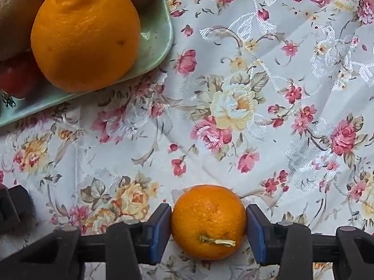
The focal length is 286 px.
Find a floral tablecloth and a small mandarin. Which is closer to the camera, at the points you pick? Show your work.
Floral tablecloth: pixel (337, 81), depth ≈ 18.1 cm
Small mandarin: pixel (208, 221), depth ≈ 12.2 cm
Compare the depths: 12.2 < 18.1
Closer: small mandarin
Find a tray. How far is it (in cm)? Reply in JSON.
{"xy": [155, 44], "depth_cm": 17.5}
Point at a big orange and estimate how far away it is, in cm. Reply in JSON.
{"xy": [85, 31], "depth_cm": 12.1}
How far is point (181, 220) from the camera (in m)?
0.125
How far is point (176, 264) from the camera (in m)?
0.170
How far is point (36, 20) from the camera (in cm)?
12.5
